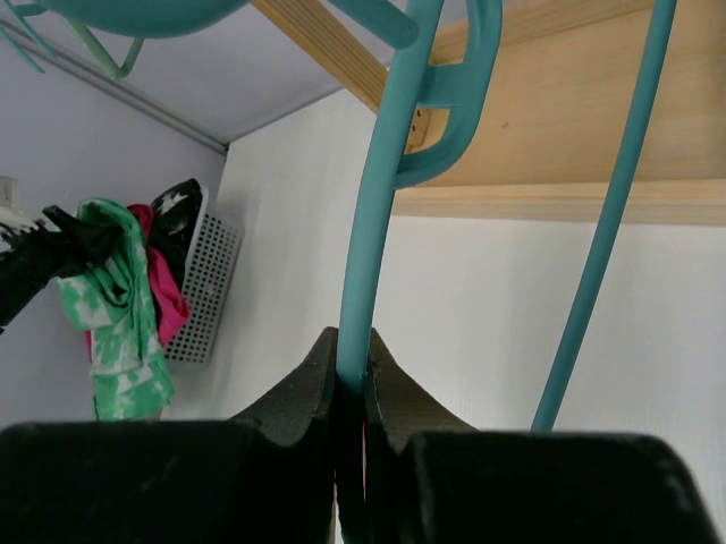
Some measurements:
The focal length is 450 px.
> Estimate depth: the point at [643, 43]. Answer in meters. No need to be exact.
0.42 m.
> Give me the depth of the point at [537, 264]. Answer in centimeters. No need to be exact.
43 cm.
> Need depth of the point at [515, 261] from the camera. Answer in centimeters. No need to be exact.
45 cm.
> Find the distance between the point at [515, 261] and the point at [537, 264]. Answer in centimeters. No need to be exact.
2 cm.
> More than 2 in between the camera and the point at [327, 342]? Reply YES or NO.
YES.
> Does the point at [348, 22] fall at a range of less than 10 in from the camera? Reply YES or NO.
NO.
